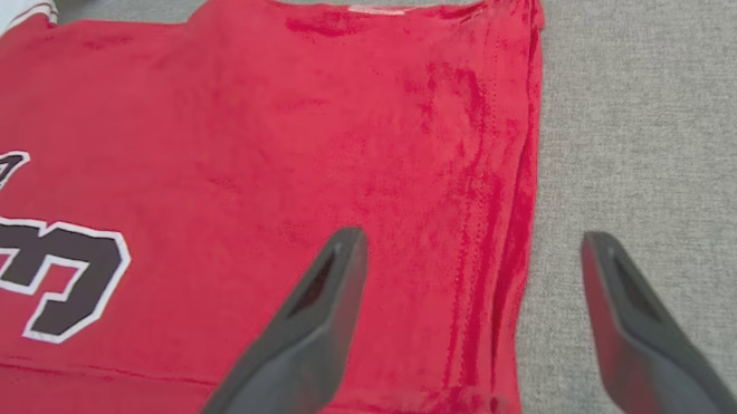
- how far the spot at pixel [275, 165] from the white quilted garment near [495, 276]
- I'd need a view that shows the white quilted garment, and this one doesn't.
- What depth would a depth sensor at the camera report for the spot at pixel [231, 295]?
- The range from the camera to the spot at pixel [231, 295] is 19.7 centimeters.
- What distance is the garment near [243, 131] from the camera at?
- In this image, the depth of the garment near [243, 131] is roughly 23.3 centimeters.
